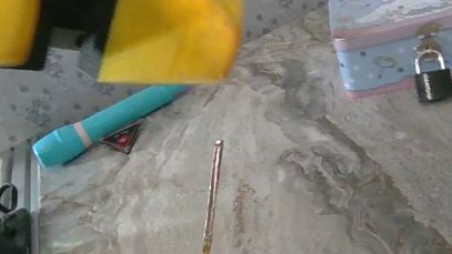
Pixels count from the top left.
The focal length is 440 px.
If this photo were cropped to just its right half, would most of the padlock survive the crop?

yes

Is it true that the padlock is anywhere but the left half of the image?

yes

